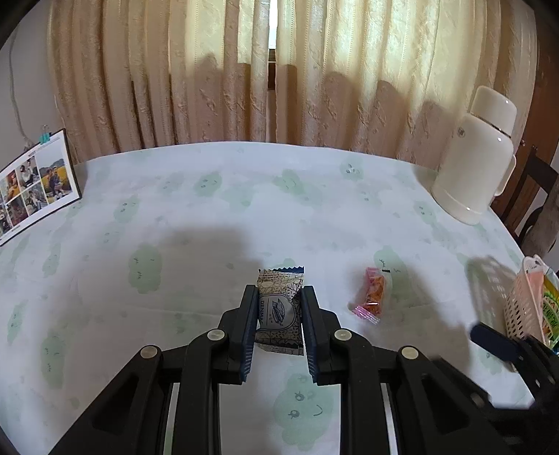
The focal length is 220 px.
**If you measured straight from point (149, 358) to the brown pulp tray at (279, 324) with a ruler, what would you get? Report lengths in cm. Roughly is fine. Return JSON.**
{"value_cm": null}

**Point to the tablecloth, then give the depth in cm. Return JSON.**
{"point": [194, 220], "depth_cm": 27}

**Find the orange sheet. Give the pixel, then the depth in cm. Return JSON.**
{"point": null, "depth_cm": null}

**What's the range from the camera to point (275, 220)? Report lengths in cm. Roughly is fine. Return JSON.**
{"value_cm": 27}

